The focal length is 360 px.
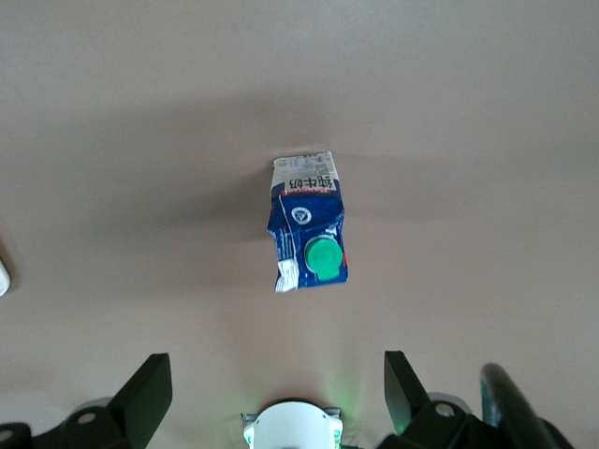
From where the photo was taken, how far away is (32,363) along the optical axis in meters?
0.620

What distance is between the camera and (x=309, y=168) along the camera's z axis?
415mm

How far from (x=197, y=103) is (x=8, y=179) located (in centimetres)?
27.9

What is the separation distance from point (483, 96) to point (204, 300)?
19.05 inches

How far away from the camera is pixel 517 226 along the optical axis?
521mm

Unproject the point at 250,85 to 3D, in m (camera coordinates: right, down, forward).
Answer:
(-0.062, -0.169, 0.433)

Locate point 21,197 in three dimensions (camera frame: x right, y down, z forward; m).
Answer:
(-0.382, -0.038, 0.488)

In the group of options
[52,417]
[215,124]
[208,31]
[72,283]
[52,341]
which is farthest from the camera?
[52,417]

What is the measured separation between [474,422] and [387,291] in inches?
18.57

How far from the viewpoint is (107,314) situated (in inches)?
22.75

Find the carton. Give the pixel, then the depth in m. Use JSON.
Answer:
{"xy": [310, 234], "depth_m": 0.308}

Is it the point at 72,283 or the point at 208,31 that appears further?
the point at 72,283

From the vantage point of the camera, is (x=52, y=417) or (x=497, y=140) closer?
(x=497, y=140)

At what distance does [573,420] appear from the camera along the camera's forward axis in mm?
711

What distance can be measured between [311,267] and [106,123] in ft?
1.085

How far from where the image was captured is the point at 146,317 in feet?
1.907

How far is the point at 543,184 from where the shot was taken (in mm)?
494

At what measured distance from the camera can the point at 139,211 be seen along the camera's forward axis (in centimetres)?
50.1
